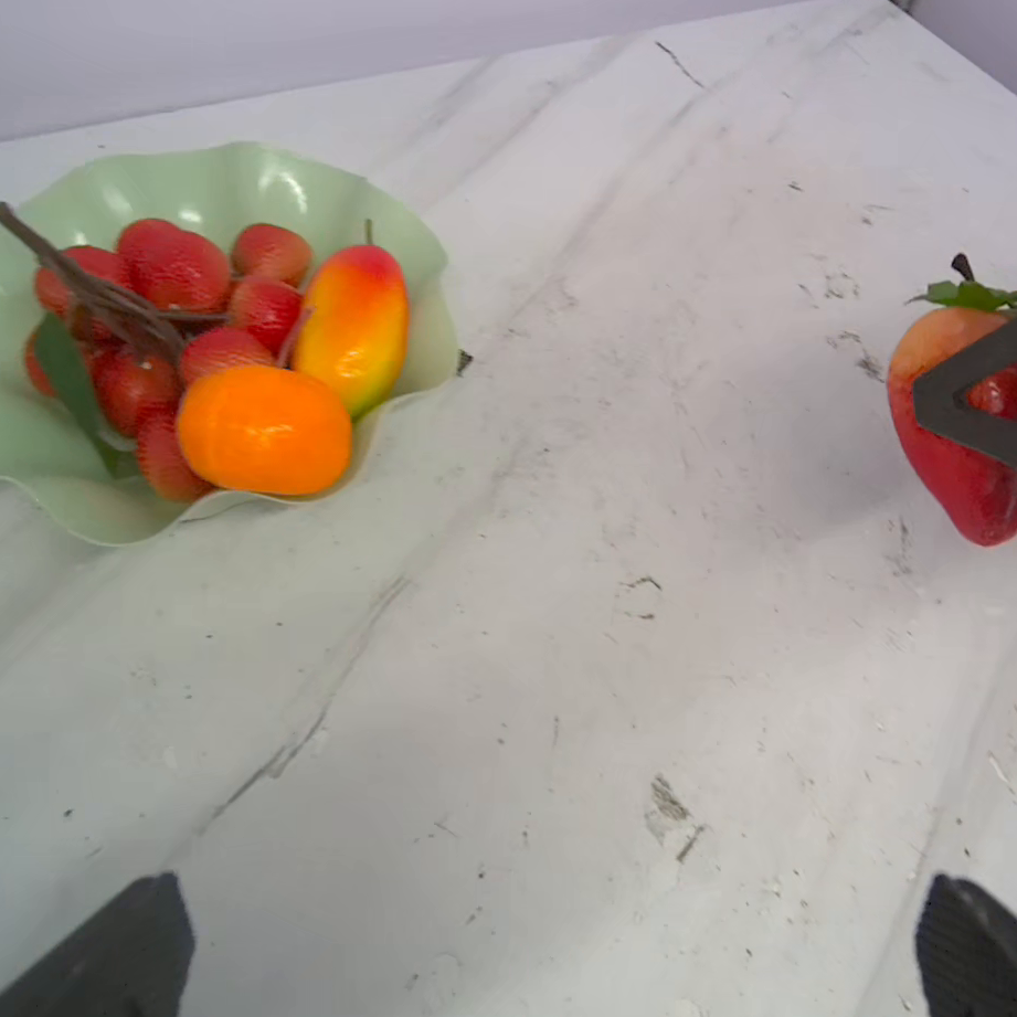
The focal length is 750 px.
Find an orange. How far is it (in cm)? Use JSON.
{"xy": [260, 425], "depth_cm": 26.6}
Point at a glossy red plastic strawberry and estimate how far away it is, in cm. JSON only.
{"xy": [988, 495], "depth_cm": 24.9}
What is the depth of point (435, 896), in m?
0.274
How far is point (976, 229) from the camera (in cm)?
53.6
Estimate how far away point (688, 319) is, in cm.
45.4
